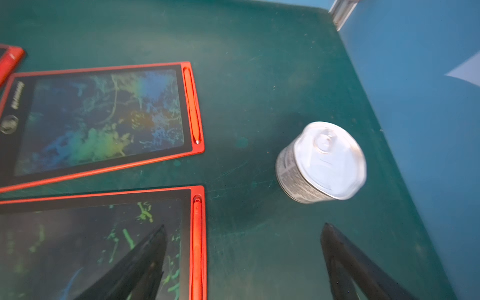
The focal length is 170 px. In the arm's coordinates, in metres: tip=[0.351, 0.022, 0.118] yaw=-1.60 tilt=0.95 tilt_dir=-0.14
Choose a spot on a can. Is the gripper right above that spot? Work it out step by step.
Can: pixel (322, 161)
Going straight down, the gripper lands at: (227, 235)
Gap right in the image ≈ 0.090 m
Gap up in the image ≈ 0.064 m
Image right, in the arm's axes = (cos(yaw), sin(yaw)) = (cos(-1.60), sin(-1.60)) = (-0.029, -1.000)
Image up, in the arm's axes = (-sin(yaw), cos(yaw)) = (1.000, -0.029)
Move = gap right × image right + gap up × image up = 0.090 × (-0.029, -1.000) + 0.064 × (1.000, -0.029) = (0.061, -0.092) m
New position = tip + move = (0.351, 0.022) + (0.061, -0.092) = (0.412, -0.070) m
Distance to move = √(0.061² + (-0.092)²) = 0.110 m
Lined up (within 0.02 m)? 0.110 ≥ 0.02, so no
